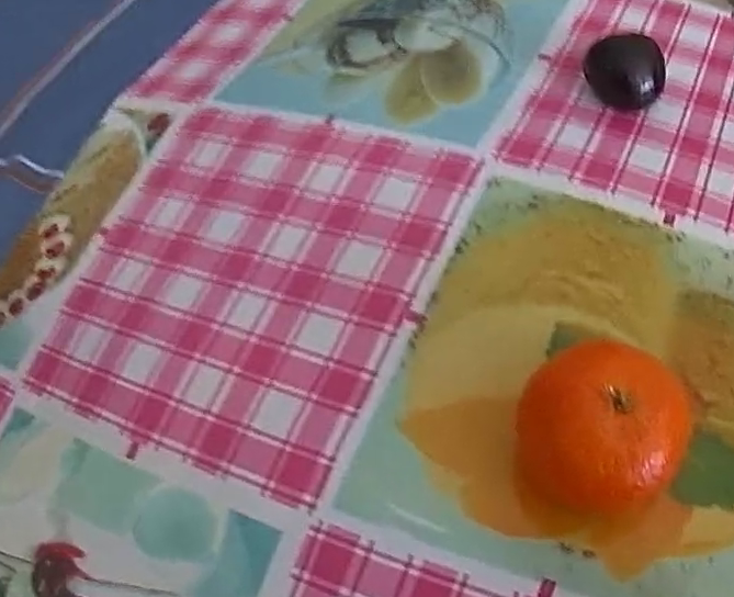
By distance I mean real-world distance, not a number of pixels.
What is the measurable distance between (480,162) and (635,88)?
6.0 centimetres

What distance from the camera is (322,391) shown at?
18.5cm

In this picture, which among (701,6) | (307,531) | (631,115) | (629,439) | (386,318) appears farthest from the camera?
(701,6)

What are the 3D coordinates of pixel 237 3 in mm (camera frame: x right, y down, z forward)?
(-72, -145, 309)

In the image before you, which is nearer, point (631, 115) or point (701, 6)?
point (631, 115)

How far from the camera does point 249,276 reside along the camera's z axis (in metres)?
0.212

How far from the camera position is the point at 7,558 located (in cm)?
18.0

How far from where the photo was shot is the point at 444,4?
0.899 ft

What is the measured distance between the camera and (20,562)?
17.8 centimetres

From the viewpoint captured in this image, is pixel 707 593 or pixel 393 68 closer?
pixel 707 593

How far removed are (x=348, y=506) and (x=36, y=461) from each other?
0.108 meters

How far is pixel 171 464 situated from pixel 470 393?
8.7cm

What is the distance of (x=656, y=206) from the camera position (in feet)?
0.650

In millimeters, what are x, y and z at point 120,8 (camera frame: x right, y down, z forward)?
(-148, -166, 341)

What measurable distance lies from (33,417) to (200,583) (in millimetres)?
87

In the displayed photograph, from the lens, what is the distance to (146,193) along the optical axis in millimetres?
245

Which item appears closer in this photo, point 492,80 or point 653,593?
point 653,593

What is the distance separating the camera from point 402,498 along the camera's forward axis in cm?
16.4

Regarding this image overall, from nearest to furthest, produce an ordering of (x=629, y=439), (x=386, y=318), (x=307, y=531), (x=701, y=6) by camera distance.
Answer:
1. (x=629, y=439)
2. (x=307, y=531)
3. (x=386, y=318)
4. (x=701, y=6)

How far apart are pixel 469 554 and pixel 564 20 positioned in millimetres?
214

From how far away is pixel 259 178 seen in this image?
23.5 cm

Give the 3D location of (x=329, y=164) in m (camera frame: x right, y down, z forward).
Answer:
(-0.014, -0.046, 0.231)

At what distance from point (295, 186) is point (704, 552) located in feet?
0.560
